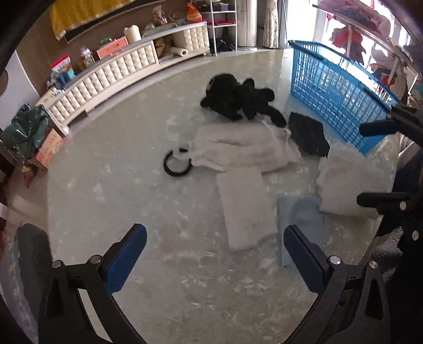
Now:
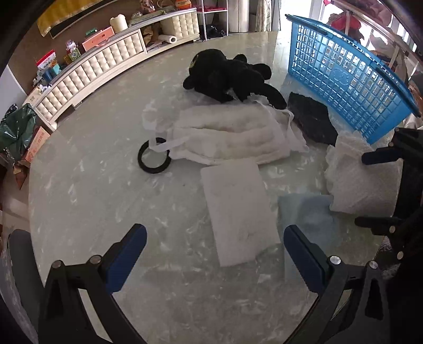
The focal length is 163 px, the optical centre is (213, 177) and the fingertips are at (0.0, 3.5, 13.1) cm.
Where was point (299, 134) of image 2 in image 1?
[296, 148]
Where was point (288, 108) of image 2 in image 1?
[287, 127]
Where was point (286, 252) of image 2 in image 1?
[284, 248]
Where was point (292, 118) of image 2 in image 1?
[289, 136]
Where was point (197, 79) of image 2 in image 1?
[212, 100]
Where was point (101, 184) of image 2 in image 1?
[128, 184]
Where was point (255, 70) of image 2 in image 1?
[261, 95]
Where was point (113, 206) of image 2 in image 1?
[140, 203]
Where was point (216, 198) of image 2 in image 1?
[228, 198]
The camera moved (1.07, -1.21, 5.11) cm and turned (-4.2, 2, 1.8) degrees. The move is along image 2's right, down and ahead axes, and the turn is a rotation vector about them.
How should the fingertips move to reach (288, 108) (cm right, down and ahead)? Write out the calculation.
Match in image 1: (287, 127)
Lens distortion: too large to triangulate
Depth ≈ 22.7 cm
Right of the camera ≈ 12.3 cm
Down from the camera ≈ -11.1 cm
Offset = (right, down, depth) - fingertips = (12.3, -11.1, 22.7) - (0.0, 3.5, 13.1) = (12.3, -14.6, 9.6) cm
Is that point where the fingertips would close? no
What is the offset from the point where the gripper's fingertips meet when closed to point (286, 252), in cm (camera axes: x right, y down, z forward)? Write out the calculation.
Match in image 1: (284, 248)
Lens distortion: too large to triangulate
Depth ≈ 15.6 cm
Right of the camera ≈ 8.2 cm
Down from the camera ≈ 8.4 cm
Offset = (right, down, depth) - fingertips = (8.2, 8.4, 15.6) - (0.0, 3.5, 13.1) = (8.2, 4.9, 2.5) cm
Is that point where the fingertips would close? no
